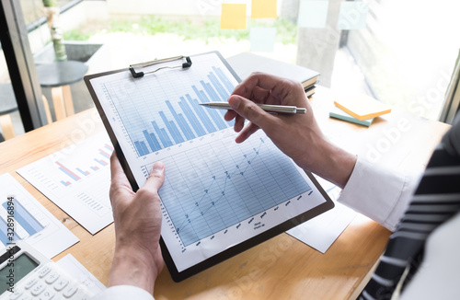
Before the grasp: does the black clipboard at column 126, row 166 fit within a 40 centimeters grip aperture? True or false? True
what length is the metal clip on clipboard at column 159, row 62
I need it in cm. 9
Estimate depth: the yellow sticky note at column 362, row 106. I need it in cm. 88
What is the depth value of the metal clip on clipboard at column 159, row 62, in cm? 72
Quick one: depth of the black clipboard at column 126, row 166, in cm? 60
